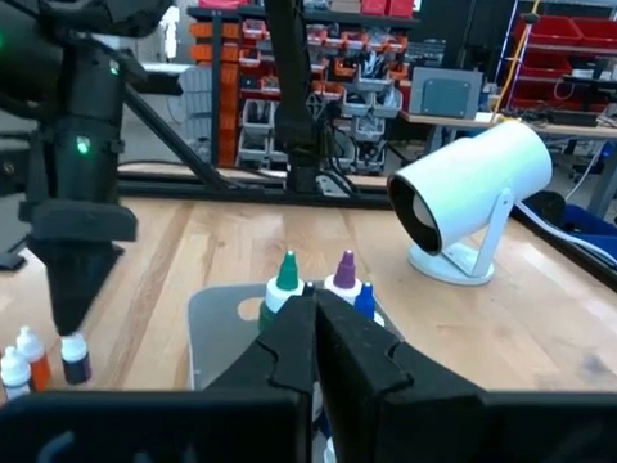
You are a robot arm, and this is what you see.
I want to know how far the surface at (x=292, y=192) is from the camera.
68.9 cm
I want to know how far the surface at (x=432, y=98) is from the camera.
215.4 cm
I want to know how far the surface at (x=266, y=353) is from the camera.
7.0 cm
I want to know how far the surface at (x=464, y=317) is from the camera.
44.9 cm
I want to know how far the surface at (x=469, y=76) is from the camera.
211.4 cm
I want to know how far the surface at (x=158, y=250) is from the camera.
50.4 cm
